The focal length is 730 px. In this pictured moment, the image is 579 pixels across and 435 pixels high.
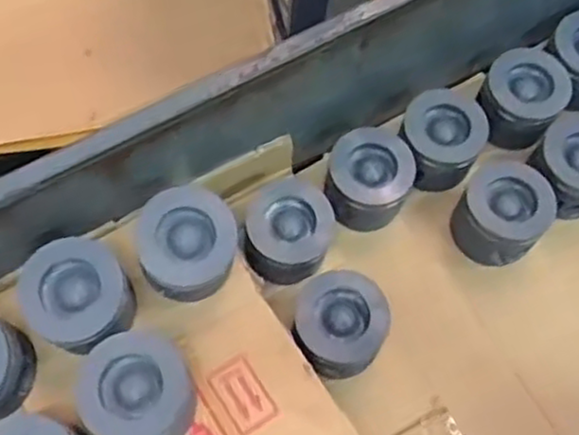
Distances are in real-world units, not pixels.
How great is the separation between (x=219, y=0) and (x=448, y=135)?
625mm

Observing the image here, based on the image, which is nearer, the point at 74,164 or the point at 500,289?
the point at 74,164

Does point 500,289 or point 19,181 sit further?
point 500,289

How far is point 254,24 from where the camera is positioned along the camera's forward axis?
1243 mm

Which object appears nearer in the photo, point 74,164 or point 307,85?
point 74,164

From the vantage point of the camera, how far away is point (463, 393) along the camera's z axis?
0.750 metres

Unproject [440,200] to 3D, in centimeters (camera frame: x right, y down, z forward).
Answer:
(16.5, -1.9, 80.5)

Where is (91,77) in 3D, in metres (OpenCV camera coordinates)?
(-0.318, -0.225, 1.145)

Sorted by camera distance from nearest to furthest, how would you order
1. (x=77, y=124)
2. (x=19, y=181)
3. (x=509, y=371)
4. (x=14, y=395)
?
1. (x=19, y=181)
2. (x=14, y=395)
3. (x=509, y=371)
4. (x=77, y=124)

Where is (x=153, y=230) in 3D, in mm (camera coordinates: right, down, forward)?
(-117, 11, 622)

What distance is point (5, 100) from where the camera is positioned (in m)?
1.121

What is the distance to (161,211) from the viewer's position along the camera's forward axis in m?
0.622

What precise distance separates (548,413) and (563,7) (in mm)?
480

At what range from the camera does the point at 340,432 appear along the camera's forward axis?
640 mm

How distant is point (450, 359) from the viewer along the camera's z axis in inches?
29.93

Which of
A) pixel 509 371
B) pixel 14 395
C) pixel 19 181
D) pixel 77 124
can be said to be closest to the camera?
pixel 19 181

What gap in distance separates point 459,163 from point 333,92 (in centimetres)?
18.1

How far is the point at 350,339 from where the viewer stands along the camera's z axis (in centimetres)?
71.2

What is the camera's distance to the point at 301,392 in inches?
25.71

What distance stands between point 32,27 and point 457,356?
0.897 metres

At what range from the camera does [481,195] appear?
0.764m

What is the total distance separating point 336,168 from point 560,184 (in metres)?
0.243

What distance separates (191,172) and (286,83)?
12.8 centimetres
